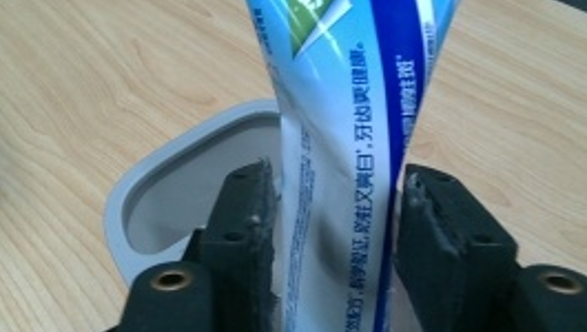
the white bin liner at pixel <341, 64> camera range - Not in the image.
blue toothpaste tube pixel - <351, 122>
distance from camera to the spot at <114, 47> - 36.6 centimeters.
